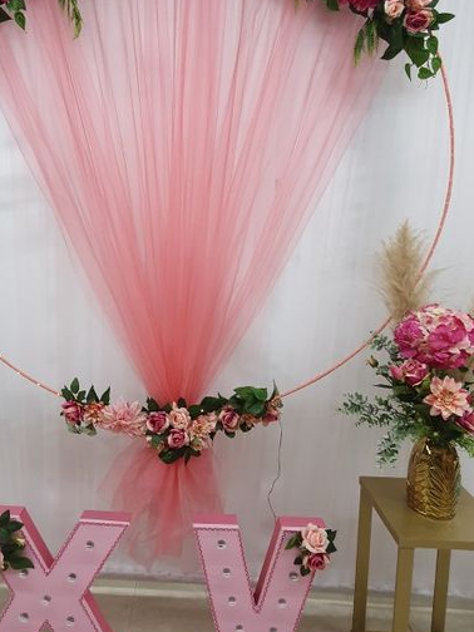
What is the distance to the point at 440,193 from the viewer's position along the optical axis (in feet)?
6.33

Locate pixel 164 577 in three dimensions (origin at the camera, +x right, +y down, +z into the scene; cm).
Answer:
(-26, 89, 216)

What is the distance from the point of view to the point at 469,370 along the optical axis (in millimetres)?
1662

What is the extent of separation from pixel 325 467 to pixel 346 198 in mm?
866

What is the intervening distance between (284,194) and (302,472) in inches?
35.6

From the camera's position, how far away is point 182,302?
6.00ft

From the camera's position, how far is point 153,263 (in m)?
1.82

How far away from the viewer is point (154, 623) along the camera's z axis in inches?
77.6

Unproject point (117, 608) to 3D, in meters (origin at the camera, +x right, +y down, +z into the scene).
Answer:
(-0.39, 0.94, 2.03)

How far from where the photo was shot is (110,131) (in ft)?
5.81

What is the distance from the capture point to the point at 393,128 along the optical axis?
1879mm

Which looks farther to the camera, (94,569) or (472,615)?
(472,615)

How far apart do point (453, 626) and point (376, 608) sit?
23cm

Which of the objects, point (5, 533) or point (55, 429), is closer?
point (5, 533)

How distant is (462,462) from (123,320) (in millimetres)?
1174

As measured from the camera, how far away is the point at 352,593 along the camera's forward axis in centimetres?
217

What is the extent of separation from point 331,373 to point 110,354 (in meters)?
0.71

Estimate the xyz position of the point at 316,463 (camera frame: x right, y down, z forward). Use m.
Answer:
(0.25, 0.47, 2.08)

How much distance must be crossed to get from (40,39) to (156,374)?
3.45 ft

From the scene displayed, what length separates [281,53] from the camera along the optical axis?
69.2 inches

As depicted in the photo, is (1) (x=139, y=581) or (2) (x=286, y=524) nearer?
(2) (x=286, y=524)
